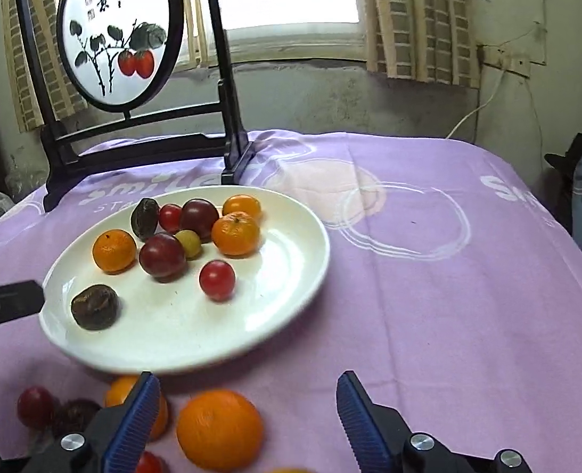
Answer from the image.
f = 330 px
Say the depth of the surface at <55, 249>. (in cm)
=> Approx. 33.8cm.
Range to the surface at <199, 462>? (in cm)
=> Approx. 13.1cm.
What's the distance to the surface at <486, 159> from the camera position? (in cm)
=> Approx. 47.7cm.
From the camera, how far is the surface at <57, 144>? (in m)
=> Approx. 0.473m.
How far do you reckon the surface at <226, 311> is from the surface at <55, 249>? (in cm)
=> Approx. 27.0cm.
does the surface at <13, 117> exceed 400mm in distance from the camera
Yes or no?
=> Yes.
